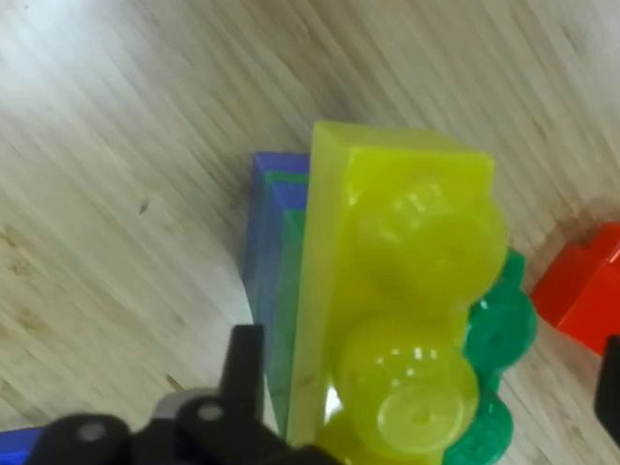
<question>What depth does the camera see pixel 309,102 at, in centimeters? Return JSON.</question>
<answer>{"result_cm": 29.9}</answer>
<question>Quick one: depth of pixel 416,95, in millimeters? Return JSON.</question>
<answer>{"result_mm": 306}</answer>
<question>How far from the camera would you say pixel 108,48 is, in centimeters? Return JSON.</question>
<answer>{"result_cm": 28.0}</answer>
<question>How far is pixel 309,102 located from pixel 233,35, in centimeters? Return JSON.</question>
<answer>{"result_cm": 4.2}</answer>
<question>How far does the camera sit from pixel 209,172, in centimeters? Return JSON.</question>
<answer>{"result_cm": 30.1}</answer>
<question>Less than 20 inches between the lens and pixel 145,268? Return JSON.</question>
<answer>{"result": true}</answer>
